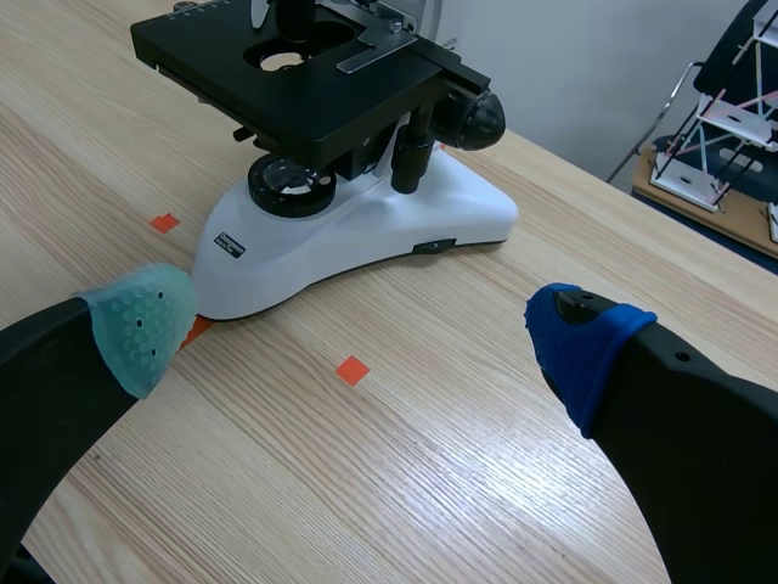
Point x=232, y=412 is 0 mm above the tabletop.
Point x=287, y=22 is 195 mm above the tabletop.
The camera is 326 mm above the tabletop.
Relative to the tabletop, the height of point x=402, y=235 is 38 mm.
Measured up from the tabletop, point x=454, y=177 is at 58 mm.
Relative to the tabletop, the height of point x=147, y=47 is 181 mm.
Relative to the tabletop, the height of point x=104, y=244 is 0 mm.
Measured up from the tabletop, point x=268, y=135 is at 177 mm.
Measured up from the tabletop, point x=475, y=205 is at 48 mm.
